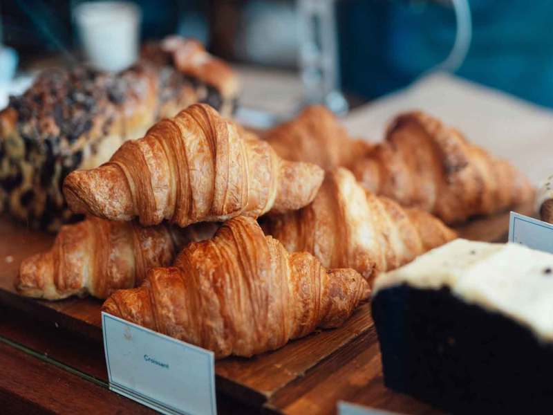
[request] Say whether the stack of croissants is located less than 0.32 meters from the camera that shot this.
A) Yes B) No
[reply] B
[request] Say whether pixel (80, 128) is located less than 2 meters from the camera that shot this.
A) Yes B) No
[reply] A
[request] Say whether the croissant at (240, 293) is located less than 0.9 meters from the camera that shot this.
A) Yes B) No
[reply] A
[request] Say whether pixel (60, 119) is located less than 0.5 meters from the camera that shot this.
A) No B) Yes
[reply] A
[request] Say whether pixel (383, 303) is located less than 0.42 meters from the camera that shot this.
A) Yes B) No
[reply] B
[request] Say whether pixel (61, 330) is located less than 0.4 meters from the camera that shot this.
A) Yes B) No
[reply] B
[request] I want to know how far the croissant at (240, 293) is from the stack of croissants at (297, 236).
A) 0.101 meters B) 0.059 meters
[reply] A
